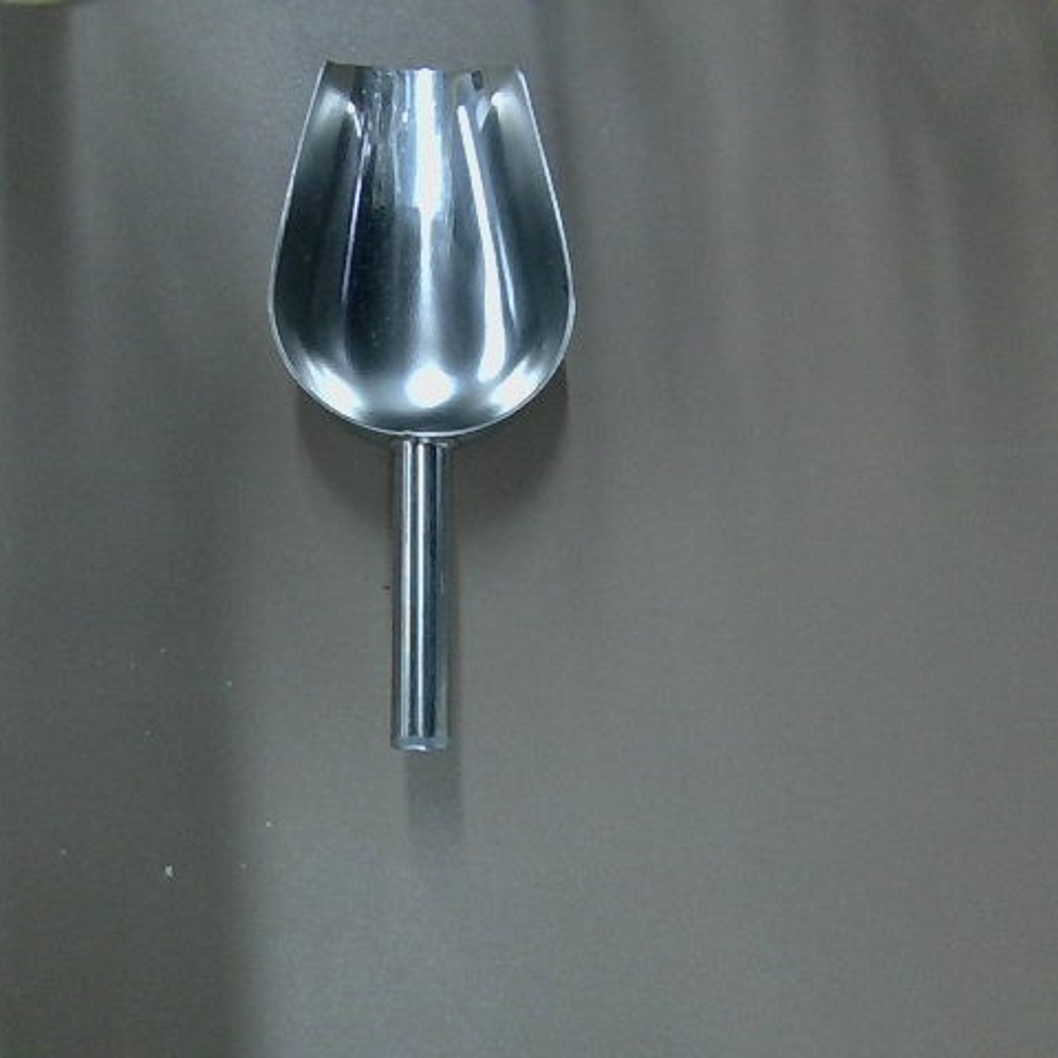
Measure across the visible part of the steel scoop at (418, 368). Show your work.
Actual size ≈ 23.0 cm
Edges: (405, 750), (430, 69)
Size in the image = √((430 - 405)² + (750 - 69)²) = 681 px
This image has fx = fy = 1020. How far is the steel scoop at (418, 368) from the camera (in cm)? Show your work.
Distance = focal length · actual size / size in the image = 1020 · 23.0 / 681 = 34.4 cm
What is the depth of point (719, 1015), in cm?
35.0
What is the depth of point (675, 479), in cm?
36.1
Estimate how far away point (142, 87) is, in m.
0.36
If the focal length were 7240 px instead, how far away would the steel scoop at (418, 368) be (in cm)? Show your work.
Distance = focal length · actual size / size in the image = 7240 · 23.0 / 681 = 244.5 cm
